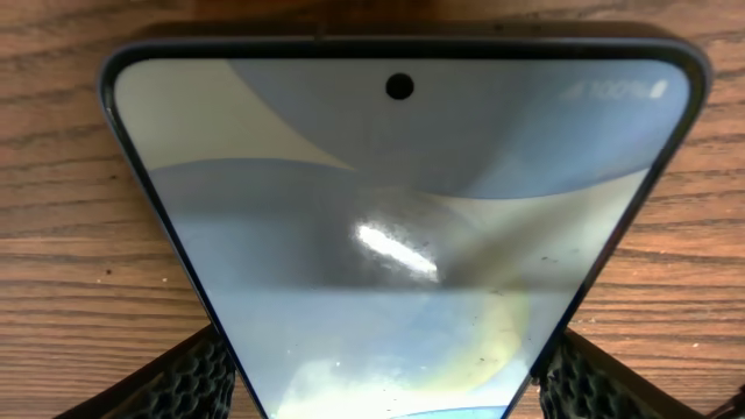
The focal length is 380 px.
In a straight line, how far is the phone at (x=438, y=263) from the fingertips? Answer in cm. 3.3 cm
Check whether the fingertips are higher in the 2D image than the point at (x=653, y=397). yes
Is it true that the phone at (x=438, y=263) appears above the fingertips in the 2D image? yes
